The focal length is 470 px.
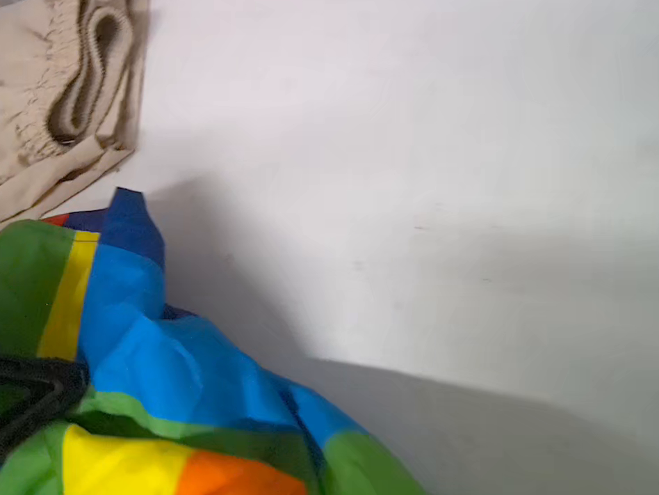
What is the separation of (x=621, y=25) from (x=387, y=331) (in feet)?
0.65

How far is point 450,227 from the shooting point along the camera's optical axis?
0.26 m

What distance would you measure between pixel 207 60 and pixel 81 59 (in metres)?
0.12

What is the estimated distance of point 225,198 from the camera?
32.8 centimetres

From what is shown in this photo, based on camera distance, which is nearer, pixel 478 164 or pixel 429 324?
pixel 429 324

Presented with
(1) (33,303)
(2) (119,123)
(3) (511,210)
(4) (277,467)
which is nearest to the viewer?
(4) (277,467)

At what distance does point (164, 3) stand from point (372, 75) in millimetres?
270

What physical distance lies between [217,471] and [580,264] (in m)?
0.18

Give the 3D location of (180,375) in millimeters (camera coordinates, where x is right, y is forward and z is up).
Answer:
(-69, 207, -55)

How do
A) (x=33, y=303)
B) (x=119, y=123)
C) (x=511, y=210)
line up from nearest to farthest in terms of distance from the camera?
(x=511, y=210) < (x=33, y=303) < (x=119, y=123)

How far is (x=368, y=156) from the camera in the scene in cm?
29.4

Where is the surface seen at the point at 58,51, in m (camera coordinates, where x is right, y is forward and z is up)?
(-0.246, 0.414, 0.165)

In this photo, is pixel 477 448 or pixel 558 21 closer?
pixel 477 448

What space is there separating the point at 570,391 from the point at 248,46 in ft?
1.06

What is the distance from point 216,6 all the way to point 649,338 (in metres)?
0.40

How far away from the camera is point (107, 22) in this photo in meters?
0.43

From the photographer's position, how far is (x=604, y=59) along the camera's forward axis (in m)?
0.26

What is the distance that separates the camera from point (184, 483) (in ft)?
0.59

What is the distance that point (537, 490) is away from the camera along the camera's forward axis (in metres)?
0.19

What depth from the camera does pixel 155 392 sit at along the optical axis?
0.21 m

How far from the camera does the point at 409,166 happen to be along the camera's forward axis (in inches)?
11.04

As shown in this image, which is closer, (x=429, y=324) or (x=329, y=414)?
(x=329, y=414)

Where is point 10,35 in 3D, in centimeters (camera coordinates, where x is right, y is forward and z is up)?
(-32.3, 45.9, 19.9)
